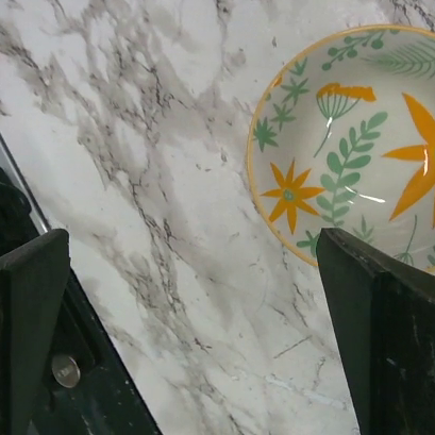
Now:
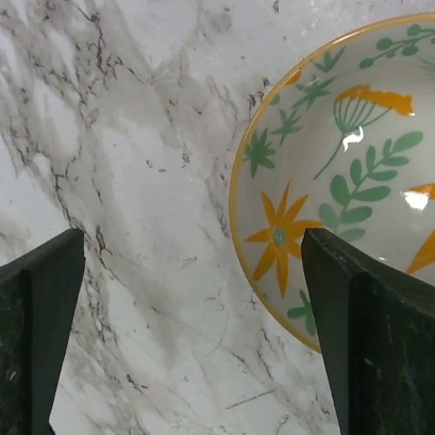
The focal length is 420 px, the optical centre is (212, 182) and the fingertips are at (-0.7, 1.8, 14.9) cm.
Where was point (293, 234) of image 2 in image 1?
[300, 195]
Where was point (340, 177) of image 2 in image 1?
[333, 153]
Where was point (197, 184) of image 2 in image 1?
[233, 176]
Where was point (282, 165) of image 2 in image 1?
[285, 145]
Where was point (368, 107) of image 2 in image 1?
[343, 99]
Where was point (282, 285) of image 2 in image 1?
[292, 226]
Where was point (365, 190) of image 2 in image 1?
[352, 160]
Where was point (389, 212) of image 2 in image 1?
[373, 174]
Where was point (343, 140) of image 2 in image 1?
[330, 126]
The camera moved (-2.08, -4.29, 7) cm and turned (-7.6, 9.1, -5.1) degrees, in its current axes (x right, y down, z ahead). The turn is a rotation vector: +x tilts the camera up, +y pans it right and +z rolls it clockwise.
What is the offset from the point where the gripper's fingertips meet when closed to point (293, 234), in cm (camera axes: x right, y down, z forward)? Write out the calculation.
Match in image 1: (300, 195)
Lens distortion: small
Corrected for the turn = (300, 195) rotated by (7.6, -9.1, 5.1) degrees = (233, 144)
Parallax in y = 144 - 234 = -90 px
Pixels from centre = 144 - 182 = -38 px
Depth = (focal length · move down - pixels from centre · move ahead) / parallax = (420 · (-4.29) - (-38) · 7) / (-90) = (-1801.8 - (-266)) / (-90) = -1535.8 / (-90) = 17.1 cm
Right of the camera = (x - centre x) · depth / focal length = (293 - 212) · 17.1 / 420 = 3.3 cm
Down from the camera = (y - centre y) · depth / focal length = (234 - 182) · 17.1 / 420 = 2.1 cm
From the fingertips = (right, down, depth) - fingertips = (3.3, 2.1, 17.1) - (-0.7, 1.8, 14.9) = (4.0, 0.3, 2.2) cm
Would the fingertips close on that exact spot? maybe
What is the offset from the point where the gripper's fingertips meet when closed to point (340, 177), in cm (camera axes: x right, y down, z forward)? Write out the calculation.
Match in image 1: (333, 153)
Lens distortion: small
Corrected for the turn = (333, 153) rotated by (7.6, -9.1, 5.1) degrees = (269, 106)
Parallax in x = 269 - 340 = -71 px
Pixels from centre = 269 - 212 = 57 px
Depth = (focal length · move right - pixels from centre · move ahead) / parallax = (420 · (-2.08) - 57 · 7) / (-71) = (-873.6 - 399) / (-71) = -1272.6 / (-71) = 17.9 cm
Right of the camera = (x - centre x) · depth / focal length = (340 - 212) · 17.9 / 420 = 5.5 cm
Down from the camera = (y - centre y) · depth / focal length = (177 - 182) · 17.9 / 420 = -0.2 cm
From the fingertips = (right, down, depth) - fingertips = (5.5, -0.2, 17.9) - (-0.7, 1.8, 14.9) = (6.2, -2.0, 3.0) cm
Would the fingertips close on that exact spot? no
